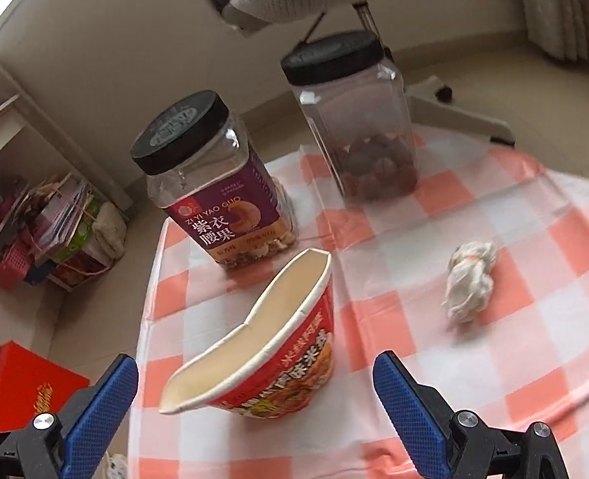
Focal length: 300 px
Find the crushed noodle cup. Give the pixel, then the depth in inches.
(262,347), 6.2 inches

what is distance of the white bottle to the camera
There isn't a white bottle in this view.

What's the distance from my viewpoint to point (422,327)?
Point (422,327) appears at a camera distance of 8.5 inches.

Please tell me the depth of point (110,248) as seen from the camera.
Seen from the camera, point (110,248) lies at a depth of 38.6 inches.

